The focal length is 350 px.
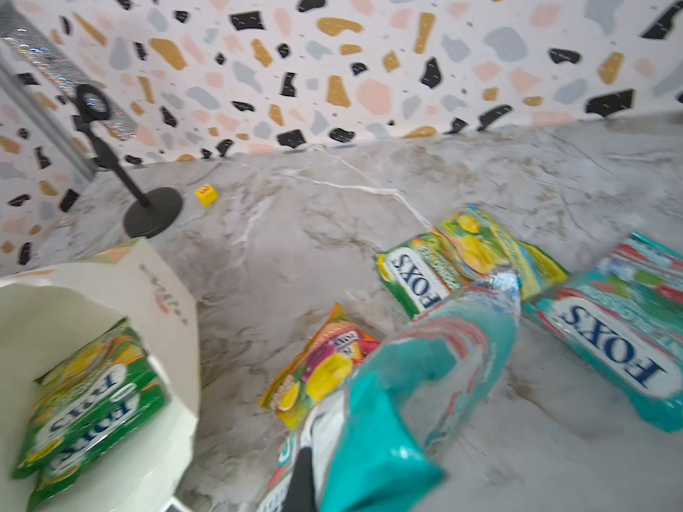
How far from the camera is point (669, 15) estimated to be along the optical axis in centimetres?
44.9

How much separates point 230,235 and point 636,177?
543mm

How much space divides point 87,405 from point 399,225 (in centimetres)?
40.7

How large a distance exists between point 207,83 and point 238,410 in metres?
0.522

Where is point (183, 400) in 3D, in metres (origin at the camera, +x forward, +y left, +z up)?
(0.238, 0.113, -0.096)

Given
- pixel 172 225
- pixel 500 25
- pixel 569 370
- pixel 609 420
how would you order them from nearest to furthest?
pixel 609 420
pixel 569 370
pixel 500 25
pixel 172 225

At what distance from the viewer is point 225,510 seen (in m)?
0.317

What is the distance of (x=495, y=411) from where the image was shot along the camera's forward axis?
0.323 meters

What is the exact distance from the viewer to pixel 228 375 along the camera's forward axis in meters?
0.402

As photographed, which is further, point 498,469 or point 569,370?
point 569,370

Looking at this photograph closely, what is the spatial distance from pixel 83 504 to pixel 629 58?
2.522 feet

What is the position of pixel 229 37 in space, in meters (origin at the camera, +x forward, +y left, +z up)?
(0.546, 0.178, 0.323)

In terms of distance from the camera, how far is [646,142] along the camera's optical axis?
0.475 m

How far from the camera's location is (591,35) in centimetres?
47.4

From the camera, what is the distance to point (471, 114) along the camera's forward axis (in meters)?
0.576

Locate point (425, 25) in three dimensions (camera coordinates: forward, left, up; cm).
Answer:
(49.6, -11.3, 29.6)

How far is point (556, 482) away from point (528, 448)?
2.7 cm

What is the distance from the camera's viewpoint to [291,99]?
2.002 feet

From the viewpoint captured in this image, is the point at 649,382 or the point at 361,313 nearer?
the point at 649,382

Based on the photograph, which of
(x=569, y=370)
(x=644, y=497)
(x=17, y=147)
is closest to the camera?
(x=644, y=497)

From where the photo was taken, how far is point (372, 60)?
1.773 feet

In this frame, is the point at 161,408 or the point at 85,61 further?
the point at 85,61

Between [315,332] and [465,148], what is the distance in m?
0.348
